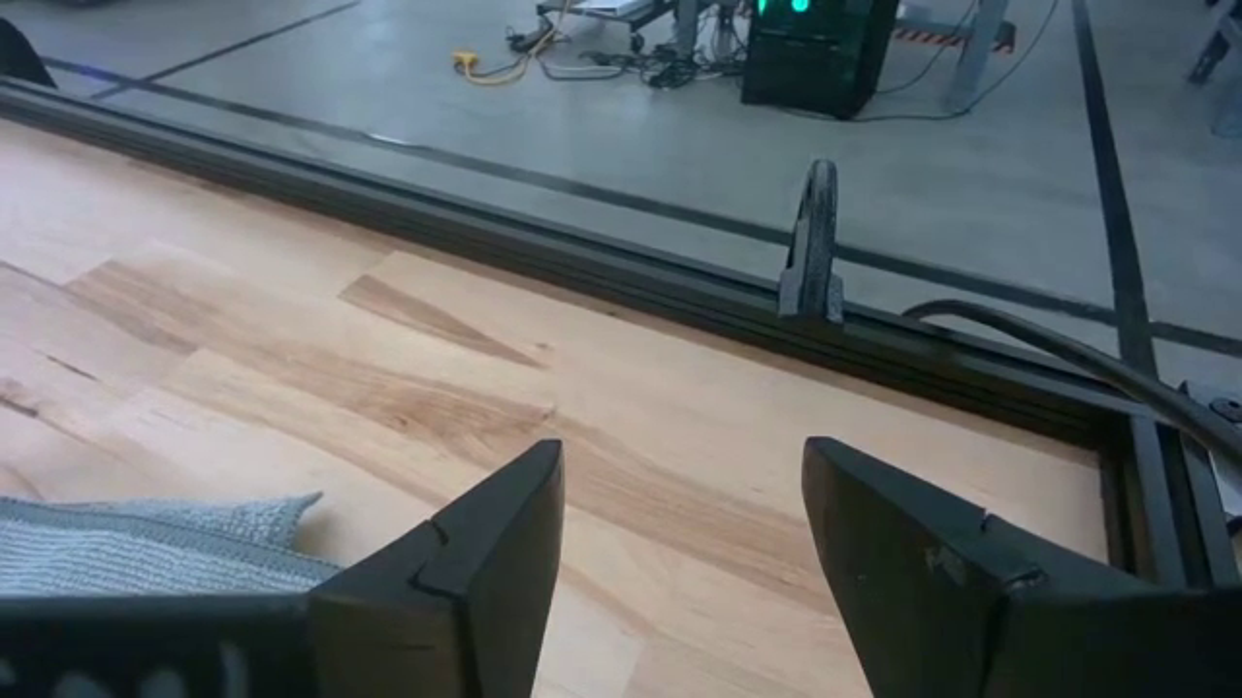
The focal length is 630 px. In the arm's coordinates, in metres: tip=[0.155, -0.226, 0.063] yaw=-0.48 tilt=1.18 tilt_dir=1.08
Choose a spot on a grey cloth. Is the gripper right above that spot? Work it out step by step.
Grey cloth: at (80, 551)
Going straight down, the gripper lands at: (652, 654)
Gap right in the picture: about -0.155 m
Gap up in the picture: about 0.018 m
Picture right, in the arm's axes = (cos(yaw), sin(yaw)) = (cos(-0.48), sin(-0.48)) = (0.887, -0.462)
Picture up, in the arm's axes = (-sin(yaw), cos(yaw)) = (0.462, 0.887)
Move = gap right * picture right + gap up * picture up = -0.155 * (0.887, -0.462) + 0.018 * (0.462, 0.887) = (-0.129, 0.088) m
Target = tip + move = (0.155, -0.226) + (-0.129, 0.088) = (0.026, -0.138) m
Length of the move = sqrt((-0.129)^2 + 0.088^2) = 0.156 m
Lined up (within 0.02 m)? 0.156 >= 0.02, so no
